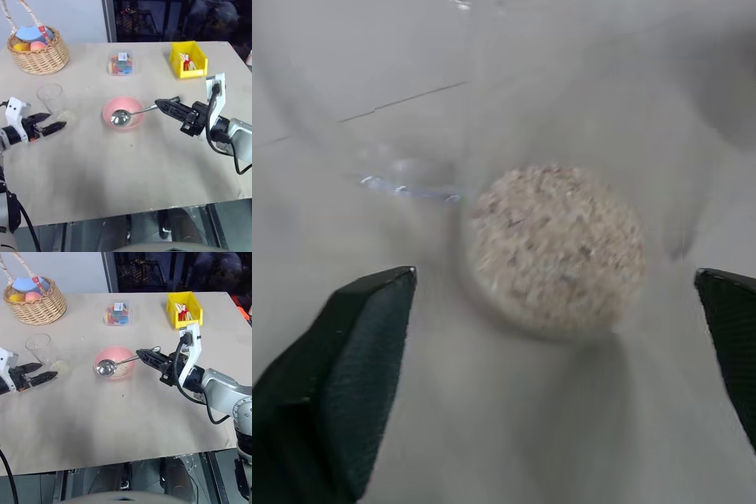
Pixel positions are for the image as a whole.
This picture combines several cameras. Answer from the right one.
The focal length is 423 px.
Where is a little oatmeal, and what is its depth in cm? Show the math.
Pixel: (557, 249)
Opposite edges: (485, 192), (624, 309)
Span in pixels = √((624 − 485)² + (309 − 192)²) = 182 px
Actual span ≈ 5.8 cm
Depth = focal length × actual span ÷ span in pixels = 423 × 5.8 ÷ 182 = 13.5 cm
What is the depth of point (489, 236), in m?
0.131
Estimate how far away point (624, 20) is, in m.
0.215
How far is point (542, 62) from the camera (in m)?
0.185
